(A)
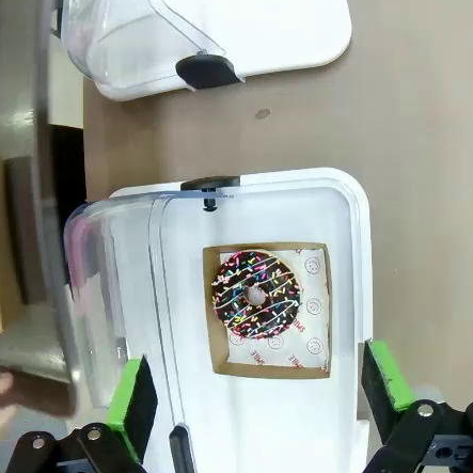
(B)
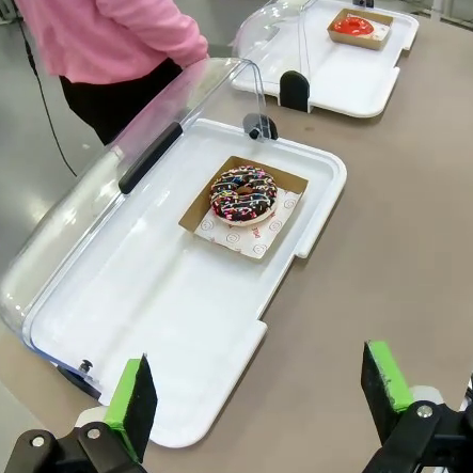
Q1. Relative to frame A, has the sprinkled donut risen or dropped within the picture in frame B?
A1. risen

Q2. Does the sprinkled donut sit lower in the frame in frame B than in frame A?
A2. no

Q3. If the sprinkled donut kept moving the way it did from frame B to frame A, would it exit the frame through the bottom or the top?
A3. the bottom

